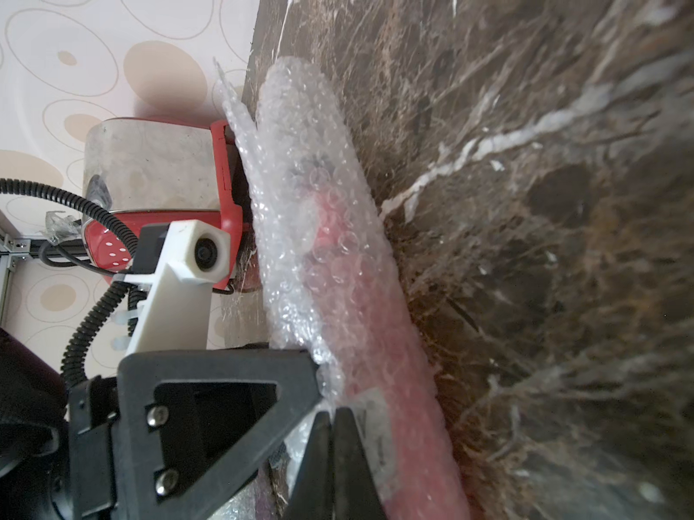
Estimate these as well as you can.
Q: Can you measure the small whitish strip at (374,414) to the bubble wrap at (324,225)?
A: Approx. 0.068 m
Q: Hey, which is nearer the camera, the surface at (150,336) or the surface at (390,388)?
A: The surface at (390,388)
Q: what is distance of the small whitish strip at (374,414) to the camera
A: Approx. 0.101 m
Q: Compared with the surface at (578,242), is the bubble wrap at (324,225) farther from the camera? Answer yes or no.
A: Yes
Q: Distance, the surface at (390,388) to the surface at (630,266)?
A: Approx. 0.075 m
Q: Checking: how far is the surface at (671,401) from my camera right now?
A: Approx. 0.069 m
Q: Checking: how far is the surface at (630,266) from my camera right now?
A: Approx. 0.074 m
